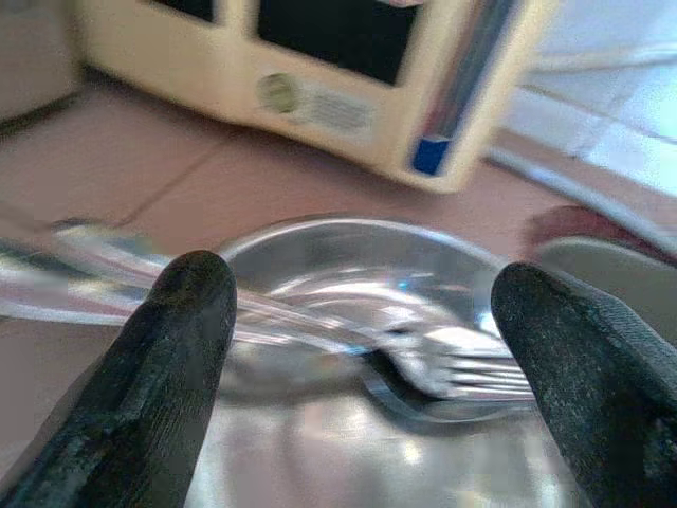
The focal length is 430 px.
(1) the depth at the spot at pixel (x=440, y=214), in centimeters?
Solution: 25 centimeters, roughly.
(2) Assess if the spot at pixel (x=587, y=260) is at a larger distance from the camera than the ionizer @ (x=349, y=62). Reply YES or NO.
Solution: YES.
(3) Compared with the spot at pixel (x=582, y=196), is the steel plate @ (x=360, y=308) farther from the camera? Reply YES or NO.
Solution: NO.
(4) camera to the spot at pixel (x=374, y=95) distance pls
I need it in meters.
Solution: Estimated at 0.20 meters.
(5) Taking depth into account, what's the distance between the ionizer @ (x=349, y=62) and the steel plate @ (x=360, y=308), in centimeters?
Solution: Just about 11 centimeters.
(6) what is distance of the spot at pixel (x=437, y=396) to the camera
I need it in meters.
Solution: Roughly 0.16 meters.
